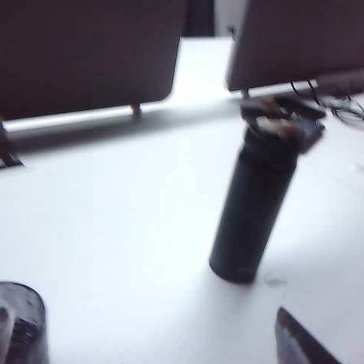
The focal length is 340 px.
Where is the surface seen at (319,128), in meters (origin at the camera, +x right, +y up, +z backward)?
(0.347, 0.135, -0.883)

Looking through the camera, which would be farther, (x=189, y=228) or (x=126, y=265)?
(x=189, y=228)

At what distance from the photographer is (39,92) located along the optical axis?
2.164 feet

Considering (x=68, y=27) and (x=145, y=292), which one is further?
(x=68, y=27)

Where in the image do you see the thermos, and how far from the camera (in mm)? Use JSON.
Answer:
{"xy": [255, 210], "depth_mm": 384}

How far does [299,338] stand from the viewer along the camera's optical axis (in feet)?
0.29

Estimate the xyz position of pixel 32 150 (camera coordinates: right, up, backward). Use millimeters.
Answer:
(-274, 58, -629)

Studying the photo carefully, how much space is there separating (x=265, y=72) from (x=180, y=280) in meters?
0.82

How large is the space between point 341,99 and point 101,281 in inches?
43.23

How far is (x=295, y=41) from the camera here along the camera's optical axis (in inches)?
41.07

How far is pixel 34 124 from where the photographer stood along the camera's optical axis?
716 mm

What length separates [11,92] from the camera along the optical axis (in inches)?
24.64

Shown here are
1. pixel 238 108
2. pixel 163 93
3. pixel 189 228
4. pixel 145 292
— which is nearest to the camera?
pixel 145 292

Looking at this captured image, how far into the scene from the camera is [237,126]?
87.5 cm

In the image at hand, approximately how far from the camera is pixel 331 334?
39.2cm

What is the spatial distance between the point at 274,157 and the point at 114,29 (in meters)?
0.50

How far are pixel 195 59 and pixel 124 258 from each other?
1141 mm

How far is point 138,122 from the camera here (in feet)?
2.62
